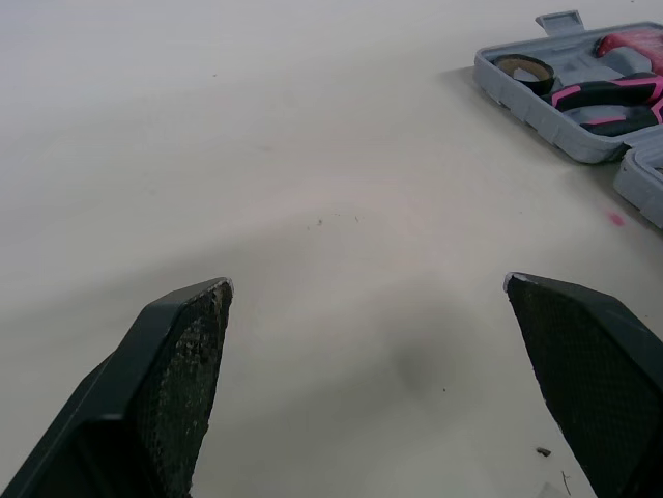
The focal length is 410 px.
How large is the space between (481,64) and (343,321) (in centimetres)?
21.3

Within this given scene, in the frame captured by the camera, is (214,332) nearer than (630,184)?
Yes

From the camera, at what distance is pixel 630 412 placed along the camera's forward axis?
6.2 cm

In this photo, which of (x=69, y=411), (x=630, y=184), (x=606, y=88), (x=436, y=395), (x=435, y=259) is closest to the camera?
(x=69, y=411)

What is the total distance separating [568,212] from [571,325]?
0.144m

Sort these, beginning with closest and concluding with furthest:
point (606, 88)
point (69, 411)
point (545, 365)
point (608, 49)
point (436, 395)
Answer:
point (69, 411), point (545, 365), point (436, 395), point (606, 88), point (608, 49)

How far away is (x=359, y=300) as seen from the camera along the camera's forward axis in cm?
15.7

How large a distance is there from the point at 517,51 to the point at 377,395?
0.268m

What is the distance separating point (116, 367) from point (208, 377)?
0.085 feet

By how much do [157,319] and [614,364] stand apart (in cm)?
7.6

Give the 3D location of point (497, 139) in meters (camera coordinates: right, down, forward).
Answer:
(0.095, -0.064, 0.233)

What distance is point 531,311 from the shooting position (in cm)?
9.2

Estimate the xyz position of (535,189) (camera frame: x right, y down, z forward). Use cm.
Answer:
(10.3, -3.1, 20.7)

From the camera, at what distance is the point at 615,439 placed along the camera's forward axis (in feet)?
0.214

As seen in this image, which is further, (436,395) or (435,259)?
(435,259)

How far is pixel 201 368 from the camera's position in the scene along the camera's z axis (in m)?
0.080

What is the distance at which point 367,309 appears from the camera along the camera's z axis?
155 millimetres

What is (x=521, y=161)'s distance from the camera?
0.727 ft

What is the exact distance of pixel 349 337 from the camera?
146mm

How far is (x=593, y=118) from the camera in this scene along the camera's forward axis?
24.4 centimetres

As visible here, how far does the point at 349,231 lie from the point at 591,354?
0.120 meters

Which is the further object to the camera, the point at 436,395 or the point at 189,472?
the point at 436,395

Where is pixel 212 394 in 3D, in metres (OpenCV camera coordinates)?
(-0.025, 0.031, 0.086)
